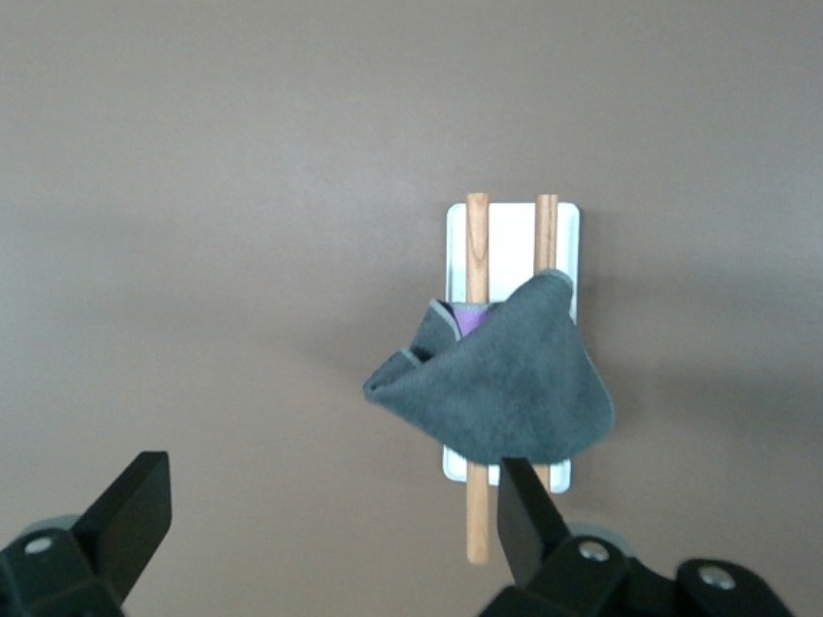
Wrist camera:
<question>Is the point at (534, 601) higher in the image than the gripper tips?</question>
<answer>no</answer>
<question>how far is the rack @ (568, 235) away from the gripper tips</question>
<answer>0.35 m</answer>
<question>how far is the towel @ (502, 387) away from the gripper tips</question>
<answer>0.20 m</answer>
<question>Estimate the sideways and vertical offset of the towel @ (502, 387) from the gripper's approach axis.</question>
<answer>right: 0.09 m / down: 0.02 m</answer>
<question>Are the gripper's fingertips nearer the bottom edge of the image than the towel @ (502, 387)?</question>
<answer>yes</answer>
